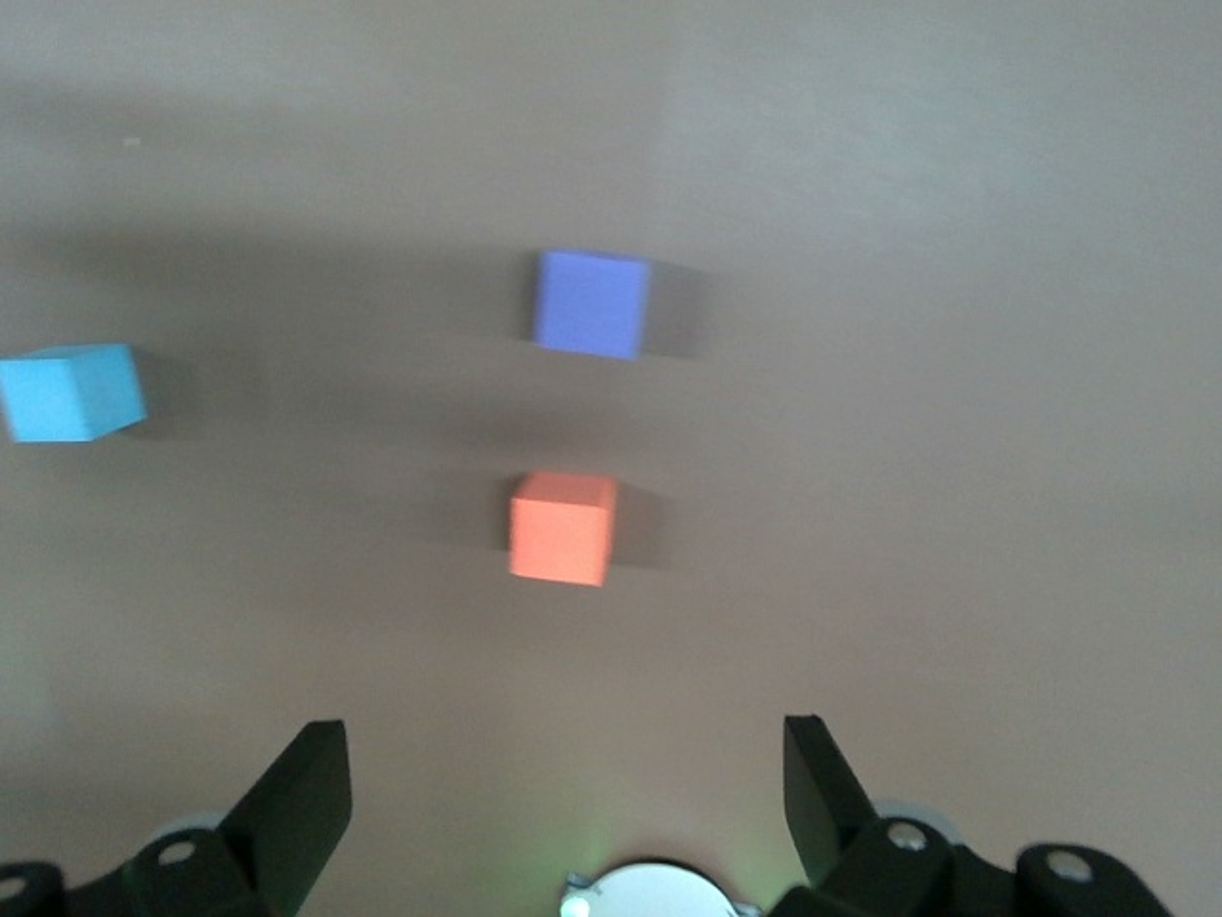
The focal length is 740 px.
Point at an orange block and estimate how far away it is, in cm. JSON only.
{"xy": [562, 514], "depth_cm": 51.2}
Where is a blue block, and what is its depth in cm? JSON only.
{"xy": [65, 392], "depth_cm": 51.5}
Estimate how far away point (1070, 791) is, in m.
0.61
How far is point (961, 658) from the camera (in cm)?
58.2
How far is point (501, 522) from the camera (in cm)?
58.9
